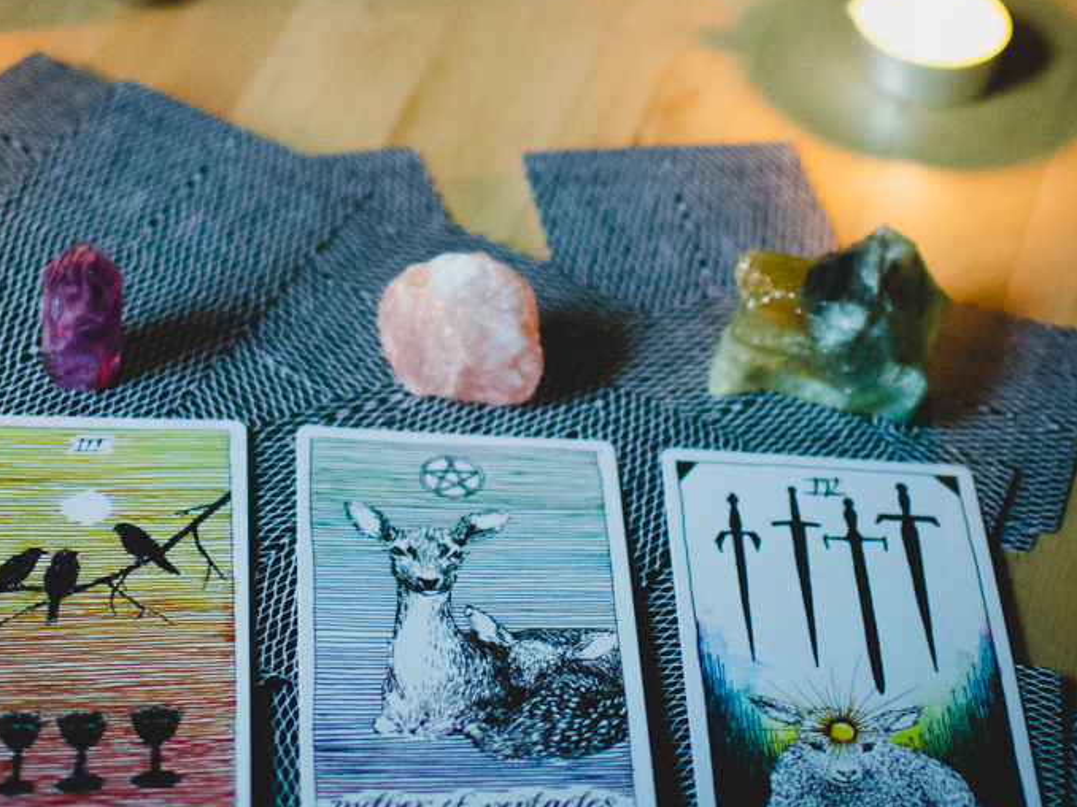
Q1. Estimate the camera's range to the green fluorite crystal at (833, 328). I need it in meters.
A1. About 0.559 meters.

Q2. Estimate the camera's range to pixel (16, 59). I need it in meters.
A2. About 0.639 meters.

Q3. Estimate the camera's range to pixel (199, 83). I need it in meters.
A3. About 0.639 meters.

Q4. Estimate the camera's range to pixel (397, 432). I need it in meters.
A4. About 0.560 meters.

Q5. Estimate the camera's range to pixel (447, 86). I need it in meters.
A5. About 0.646 meters.

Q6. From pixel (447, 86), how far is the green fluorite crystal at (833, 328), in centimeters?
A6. It comes to 13.2 centimeters.

